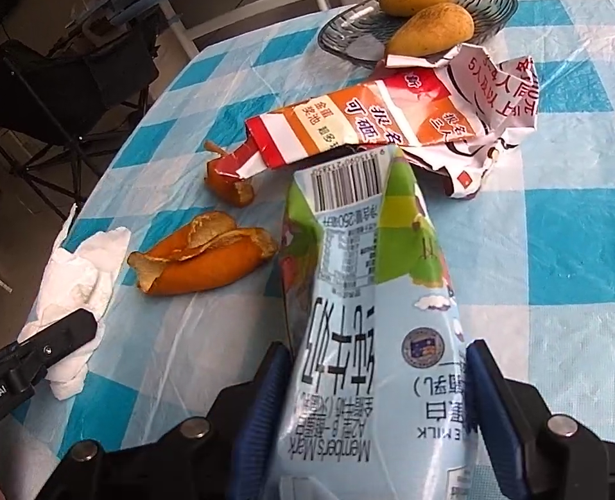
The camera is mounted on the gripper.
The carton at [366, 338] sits 9.7cm from the camera.
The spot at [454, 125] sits 16.5cm from the camera.
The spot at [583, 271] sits 11.6cm from the camera.
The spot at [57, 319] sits 18.1cm from the camera.
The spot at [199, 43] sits 146.0cm from the camera.
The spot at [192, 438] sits 7.2cm from the camera.
